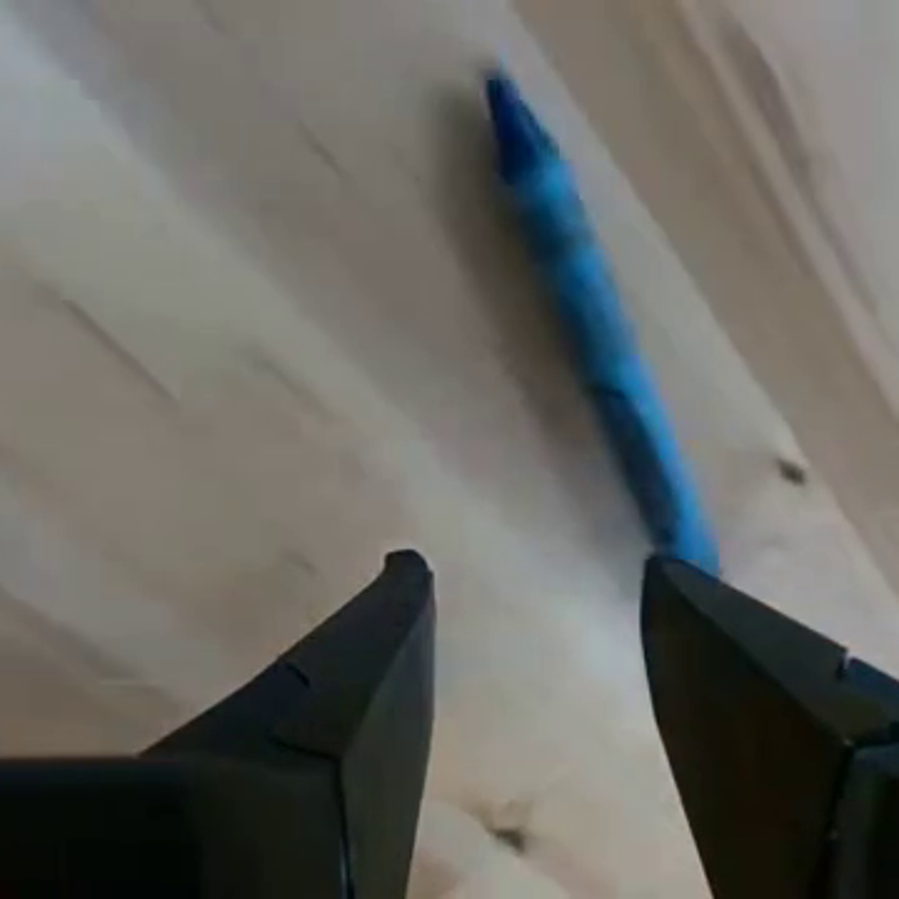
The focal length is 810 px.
For this frame, decide whether the end effector is aligned with the blue crayon to within 1.6in. (yes/no)
=> No.
